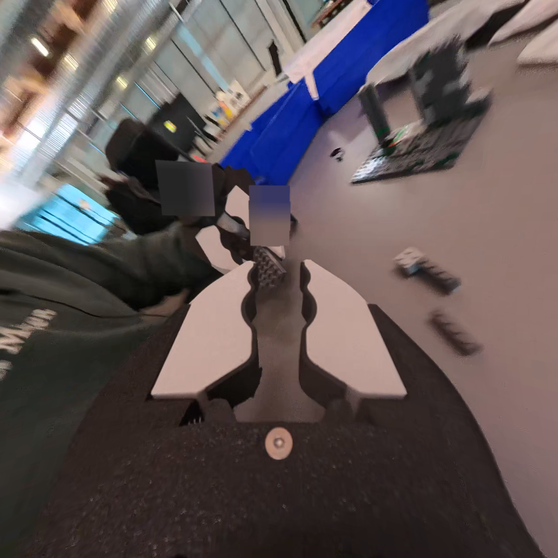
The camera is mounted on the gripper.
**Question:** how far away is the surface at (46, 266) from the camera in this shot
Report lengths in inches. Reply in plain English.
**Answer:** From where the picture was taken, the surface at (46, 266) is about 11.4 in away.

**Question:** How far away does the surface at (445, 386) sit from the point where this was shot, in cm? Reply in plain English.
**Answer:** From the lens, the surface at (445, 386) is about 6.4 cm away.

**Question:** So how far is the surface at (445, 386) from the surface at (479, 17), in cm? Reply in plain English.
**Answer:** The actual distance between the surface at (445, 386) and the surface at (479, 17) is close to 50.3 cm.

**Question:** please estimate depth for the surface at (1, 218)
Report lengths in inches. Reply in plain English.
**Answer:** The z-distance from the camera to the surface at (1, 218) is 155.0 in.

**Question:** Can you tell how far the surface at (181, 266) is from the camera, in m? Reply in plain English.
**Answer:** The surface at (181, 266) appears at a camera distance of 0.402 m.

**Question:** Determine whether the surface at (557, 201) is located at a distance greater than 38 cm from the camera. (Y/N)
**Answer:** N

